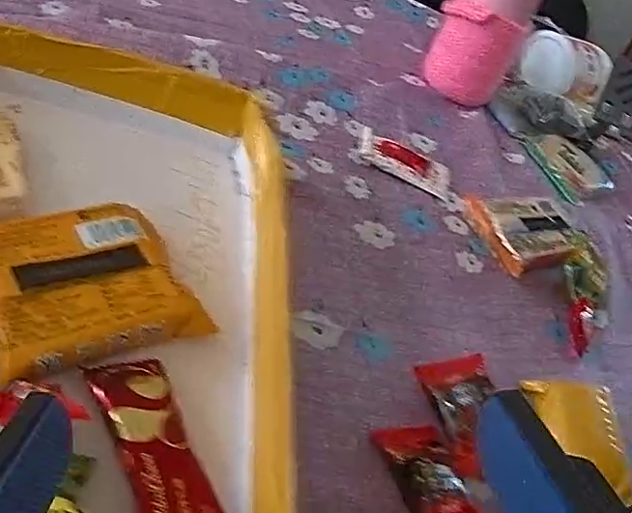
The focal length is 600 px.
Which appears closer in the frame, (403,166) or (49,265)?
(49,265)

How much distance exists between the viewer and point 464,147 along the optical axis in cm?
48.6

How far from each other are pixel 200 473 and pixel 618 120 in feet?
1.842

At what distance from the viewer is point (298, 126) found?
40.9 centimetres

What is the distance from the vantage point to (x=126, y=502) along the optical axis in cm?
19.0

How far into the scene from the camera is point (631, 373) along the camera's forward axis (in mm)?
375

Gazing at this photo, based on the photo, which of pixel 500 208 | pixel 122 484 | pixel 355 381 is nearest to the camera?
pixel 122 484

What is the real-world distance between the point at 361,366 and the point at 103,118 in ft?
0.664

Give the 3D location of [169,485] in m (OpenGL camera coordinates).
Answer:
(-0.050, -0.081, -0.194)

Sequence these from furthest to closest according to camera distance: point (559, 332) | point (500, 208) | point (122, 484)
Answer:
point (500, 208) → point (559, 332) → point (122, 484)

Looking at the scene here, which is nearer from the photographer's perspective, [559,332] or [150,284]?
[150,284]

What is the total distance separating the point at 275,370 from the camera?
0.219 m

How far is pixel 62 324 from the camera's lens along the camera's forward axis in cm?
20.9

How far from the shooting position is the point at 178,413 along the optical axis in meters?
0.219

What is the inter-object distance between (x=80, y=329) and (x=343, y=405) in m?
0.122

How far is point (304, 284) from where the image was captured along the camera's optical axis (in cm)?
31.0

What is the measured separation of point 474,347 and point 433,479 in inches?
4.26

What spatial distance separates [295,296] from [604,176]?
416mm

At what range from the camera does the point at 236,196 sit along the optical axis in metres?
0.330

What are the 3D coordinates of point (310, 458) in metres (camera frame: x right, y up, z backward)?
(-0.001, -0.084, -0.240)

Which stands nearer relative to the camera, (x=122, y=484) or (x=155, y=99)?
(x=122, y=484)

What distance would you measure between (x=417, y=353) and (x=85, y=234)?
0.177 meters

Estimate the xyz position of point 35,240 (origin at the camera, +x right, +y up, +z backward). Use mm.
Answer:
(-117, 6, -230)
